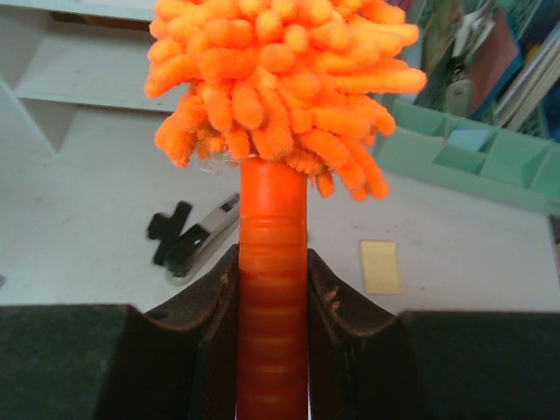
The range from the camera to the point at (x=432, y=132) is 21.7 inches.
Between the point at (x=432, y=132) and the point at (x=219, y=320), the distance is 22.2 inches.
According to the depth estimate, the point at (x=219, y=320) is 2.9 inches from the camera.
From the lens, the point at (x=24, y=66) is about 17.8 inches away.
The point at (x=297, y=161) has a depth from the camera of 4.4 inches.
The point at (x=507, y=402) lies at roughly 1.2 inches from the camera.
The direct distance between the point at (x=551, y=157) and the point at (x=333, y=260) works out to 14.5 inches.
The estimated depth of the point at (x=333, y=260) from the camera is 19.5 inches.
